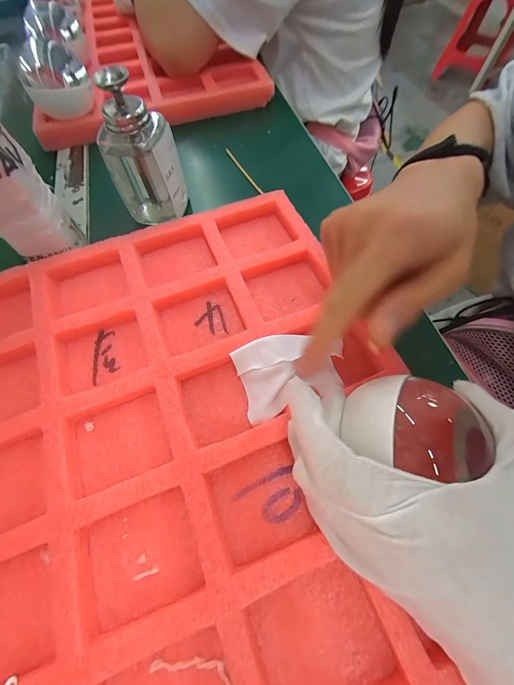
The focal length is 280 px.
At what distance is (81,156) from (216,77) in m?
0.234

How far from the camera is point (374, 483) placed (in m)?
0.110

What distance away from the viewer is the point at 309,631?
150mm

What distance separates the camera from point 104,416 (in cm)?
20.4

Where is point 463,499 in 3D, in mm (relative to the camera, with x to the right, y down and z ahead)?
(81, 62, 108)

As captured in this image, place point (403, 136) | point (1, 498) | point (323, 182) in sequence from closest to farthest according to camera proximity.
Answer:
point (1, 498), point (323, 182), point (403, 136)

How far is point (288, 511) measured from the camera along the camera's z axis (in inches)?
6.88

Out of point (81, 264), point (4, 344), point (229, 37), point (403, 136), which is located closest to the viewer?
point (4, 344)

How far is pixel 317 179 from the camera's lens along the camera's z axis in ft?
2.075

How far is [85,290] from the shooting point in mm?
255

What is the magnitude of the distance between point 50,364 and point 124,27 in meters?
0.673

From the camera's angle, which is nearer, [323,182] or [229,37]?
[229,37]

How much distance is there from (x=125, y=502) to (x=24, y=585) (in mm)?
72

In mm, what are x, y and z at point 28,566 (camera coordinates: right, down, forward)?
(-137, 134, 166)

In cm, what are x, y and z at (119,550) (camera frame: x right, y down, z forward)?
(-8.4, 12.7, 16.8)

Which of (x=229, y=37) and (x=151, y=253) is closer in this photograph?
(x=151, y=253)

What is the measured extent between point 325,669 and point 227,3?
26.18 inches

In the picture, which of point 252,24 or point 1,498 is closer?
point 1,498

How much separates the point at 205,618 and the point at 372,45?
2.566 ft

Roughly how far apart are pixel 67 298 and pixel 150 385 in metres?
0.128

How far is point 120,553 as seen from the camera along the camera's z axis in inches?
6.60

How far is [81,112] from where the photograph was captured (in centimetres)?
37.0

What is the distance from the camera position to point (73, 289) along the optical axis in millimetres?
255
